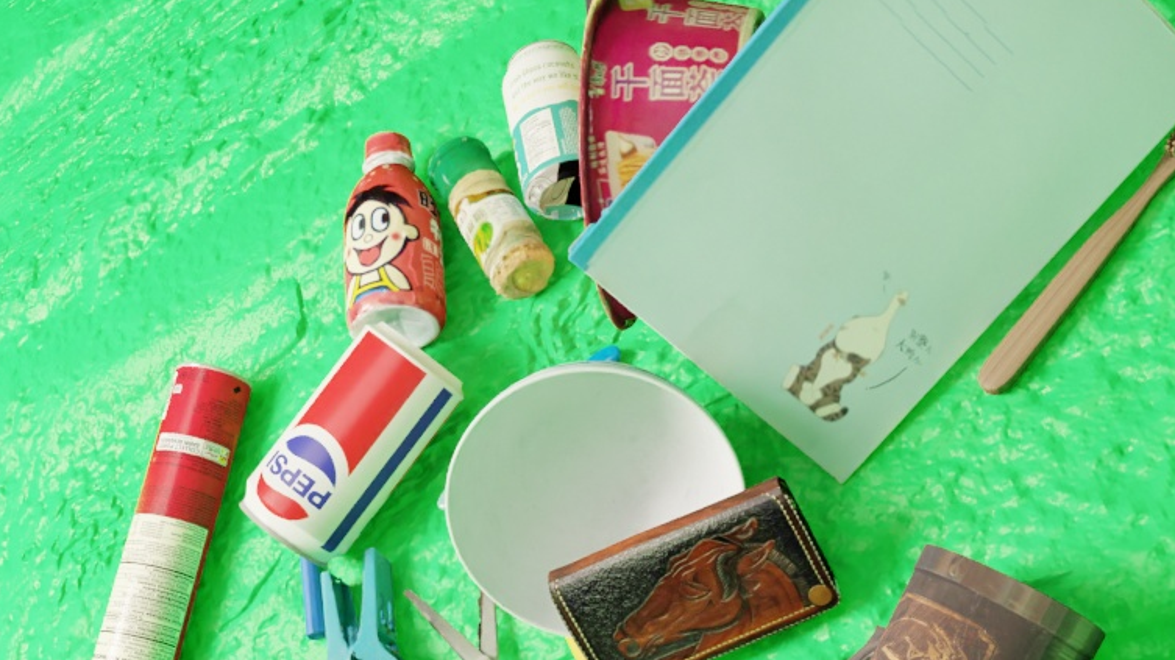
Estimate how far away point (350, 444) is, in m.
0.788
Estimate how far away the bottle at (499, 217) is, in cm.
85.4
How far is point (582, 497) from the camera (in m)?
0.679
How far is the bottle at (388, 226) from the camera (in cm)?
87.7
